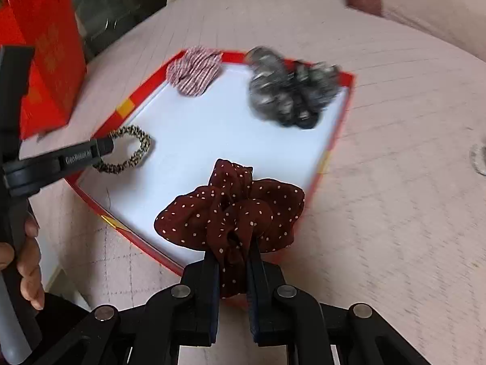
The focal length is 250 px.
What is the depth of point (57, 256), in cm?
24.1
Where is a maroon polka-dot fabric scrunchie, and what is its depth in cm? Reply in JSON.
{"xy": [217, 219], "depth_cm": 11.9}
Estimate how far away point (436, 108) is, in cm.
21.8
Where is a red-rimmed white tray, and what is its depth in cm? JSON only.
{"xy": [207, 128], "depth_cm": 27.2}
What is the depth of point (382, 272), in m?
0.155
